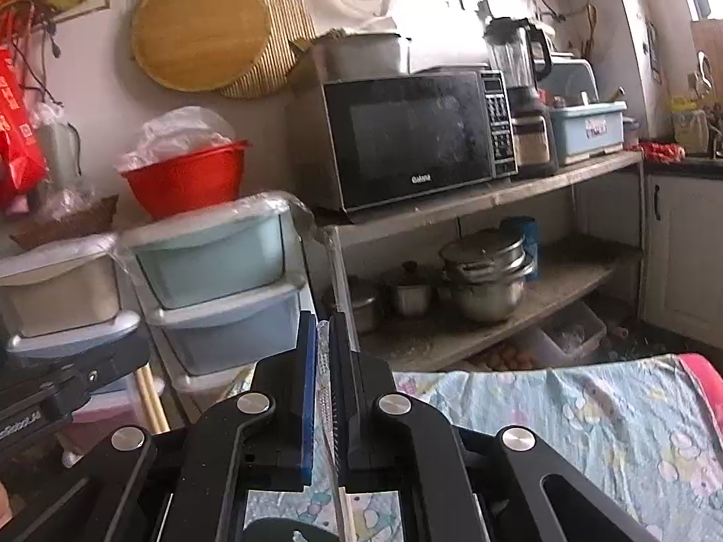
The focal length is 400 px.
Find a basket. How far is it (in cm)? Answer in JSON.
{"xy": [203, 178], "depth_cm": 73.8}
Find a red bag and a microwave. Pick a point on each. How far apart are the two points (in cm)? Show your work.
Red bag: at (4, 170), depth ≈ 70.9 cm
Microwave: at (377, 140), depth ≈ 77.5 cm
Difference in the image plane ≈ 84.7 cm
Depth difference = 77.5 − 70.9 = 6.6 cm
Straight-line distance = √(difference in the image plane² + depth difference²) = √(84.7² + 6.6²) = 85.0 cm
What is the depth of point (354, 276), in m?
1.148
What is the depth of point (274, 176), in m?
1.074
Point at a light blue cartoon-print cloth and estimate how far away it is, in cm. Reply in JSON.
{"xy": [634, 425], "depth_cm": 33.0}
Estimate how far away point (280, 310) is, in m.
0.789
